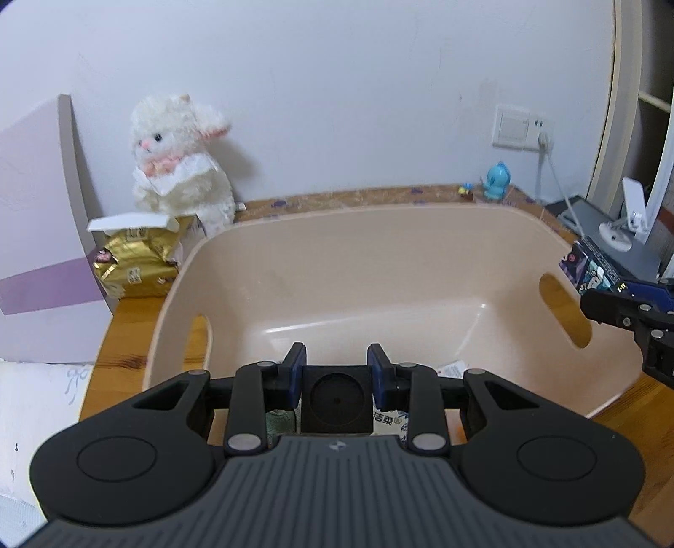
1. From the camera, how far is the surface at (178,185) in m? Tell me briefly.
Estimated at 0.366m.
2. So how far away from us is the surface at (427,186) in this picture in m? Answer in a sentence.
The depth is 0.587m.
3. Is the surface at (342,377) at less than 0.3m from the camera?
Yes.
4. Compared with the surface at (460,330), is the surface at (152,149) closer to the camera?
No.
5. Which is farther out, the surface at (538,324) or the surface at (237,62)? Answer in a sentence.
The surface at (237,62) sits farther back.
